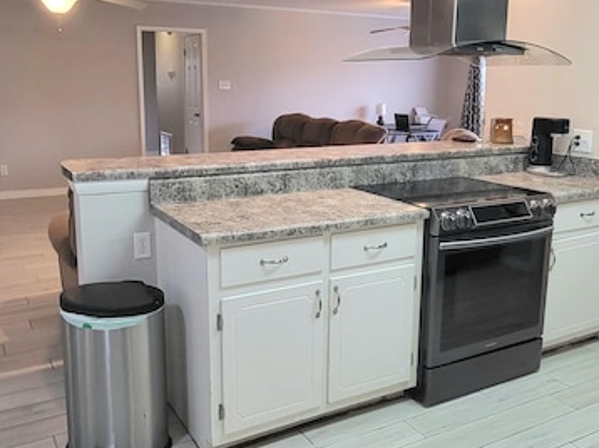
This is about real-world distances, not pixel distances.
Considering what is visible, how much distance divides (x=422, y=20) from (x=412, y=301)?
4.31 ft

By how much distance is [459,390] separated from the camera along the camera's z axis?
2.75 meters

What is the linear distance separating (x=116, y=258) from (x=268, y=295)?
761mm

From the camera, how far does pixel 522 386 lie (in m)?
2.86

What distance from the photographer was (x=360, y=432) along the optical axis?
2511 millimetres

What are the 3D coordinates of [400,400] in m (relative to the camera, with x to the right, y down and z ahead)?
(0.45, 0.78, 2.74)

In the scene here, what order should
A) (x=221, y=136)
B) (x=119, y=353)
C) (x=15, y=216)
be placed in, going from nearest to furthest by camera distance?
(x=119, y=353) → (x=15, y=216) → (x=221, y=136)

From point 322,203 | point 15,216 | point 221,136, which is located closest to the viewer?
point 322,203

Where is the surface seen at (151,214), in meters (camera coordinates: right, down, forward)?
(-0.63, -0.04, 2.61)

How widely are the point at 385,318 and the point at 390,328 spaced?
0.06 m

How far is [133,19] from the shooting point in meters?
7.46

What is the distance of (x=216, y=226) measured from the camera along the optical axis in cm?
220

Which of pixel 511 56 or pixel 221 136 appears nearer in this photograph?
pixel 511 56

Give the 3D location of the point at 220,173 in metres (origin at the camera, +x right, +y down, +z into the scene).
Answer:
(-0.35, -0.23, 2.69)

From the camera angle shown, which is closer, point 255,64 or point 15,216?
point 15,216

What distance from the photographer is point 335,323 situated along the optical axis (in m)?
2.40

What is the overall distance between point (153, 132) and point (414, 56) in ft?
22.6

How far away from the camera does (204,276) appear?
2.14m

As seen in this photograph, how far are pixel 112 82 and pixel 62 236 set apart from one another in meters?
4.56

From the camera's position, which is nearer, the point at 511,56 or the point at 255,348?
the point at 255,348

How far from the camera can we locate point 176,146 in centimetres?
945

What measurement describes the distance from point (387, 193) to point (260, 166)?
61cm

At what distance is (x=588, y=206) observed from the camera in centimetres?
304
